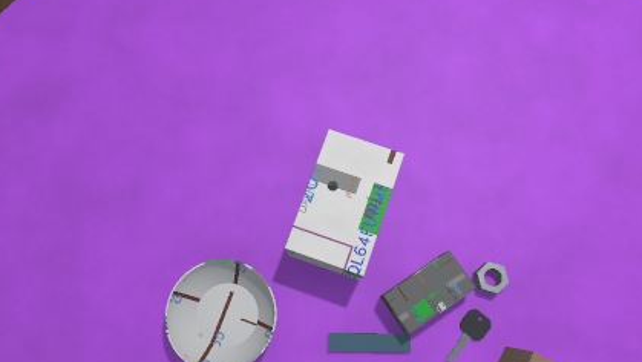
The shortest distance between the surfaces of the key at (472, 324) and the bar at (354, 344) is 0.032 meters.
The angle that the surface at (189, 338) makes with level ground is 52 degrees.
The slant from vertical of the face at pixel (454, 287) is 90 degrees.
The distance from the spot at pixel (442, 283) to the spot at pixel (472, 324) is 0.055 meters.
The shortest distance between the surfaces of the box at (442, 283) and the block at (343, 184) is 0.024 meters.
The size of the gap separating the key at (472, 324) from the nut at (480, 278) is 0.019 meters.
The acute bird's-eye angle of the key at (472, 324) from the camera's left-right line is 49 degrees.
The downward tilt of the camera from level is 74 degrees.
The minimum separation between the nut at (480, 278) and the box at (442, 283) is 0.009 meters.
